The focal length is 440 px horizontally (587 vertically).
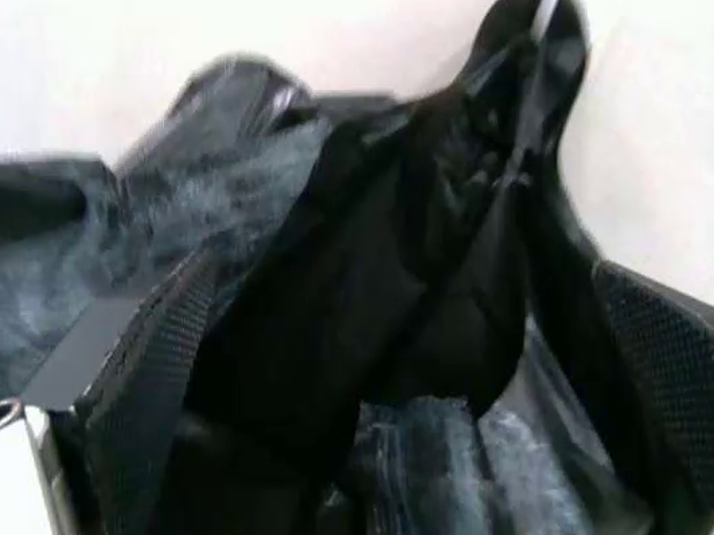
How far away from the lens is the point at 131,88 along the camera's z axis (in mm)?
389

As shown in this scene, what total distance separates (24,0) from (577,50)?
0.517m

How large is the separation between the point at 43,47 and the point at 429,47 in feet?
1.320

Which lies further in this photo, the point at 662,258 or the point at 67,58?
the point at 67,58

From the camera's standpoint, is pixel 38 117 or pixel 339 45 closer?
pixel 339 45

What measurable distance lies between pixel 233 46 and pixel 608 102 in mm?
262

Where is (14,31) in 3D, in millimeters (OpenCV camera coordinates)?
(-364, -187, 449)

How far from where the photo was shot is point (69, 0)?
0.408 m

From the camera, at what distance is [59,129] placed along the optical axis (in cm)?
43.9

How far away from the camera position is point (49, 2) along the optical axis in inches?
16.51

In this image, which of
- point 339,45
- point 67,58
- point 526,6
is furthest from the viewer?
point 67,58

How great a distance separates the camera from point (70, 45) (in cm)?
41.5

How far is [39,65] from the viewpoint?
1.438ft

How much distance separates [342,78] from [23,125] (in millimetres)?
387

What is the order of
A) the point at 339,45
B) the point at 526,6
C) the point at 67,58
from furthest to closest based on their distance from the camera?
the point at 67,58 > the point at 339,45 > the point at 526,6

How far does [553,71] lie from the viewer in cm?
20.9

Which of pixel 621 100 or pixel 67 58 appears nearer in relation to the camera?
pixel 621 100

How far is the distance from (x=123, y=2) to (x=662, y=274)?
43.7cm

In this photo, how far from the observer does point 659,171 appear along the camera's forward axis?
23.6 centimetres

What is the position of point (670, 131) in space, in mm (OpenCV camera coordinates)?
(165, -54, 232)

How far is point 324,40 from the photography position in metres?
0.305

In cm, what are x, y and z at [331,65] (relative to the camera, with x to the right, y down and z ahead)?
(-1.8, -10.7, 30.6)
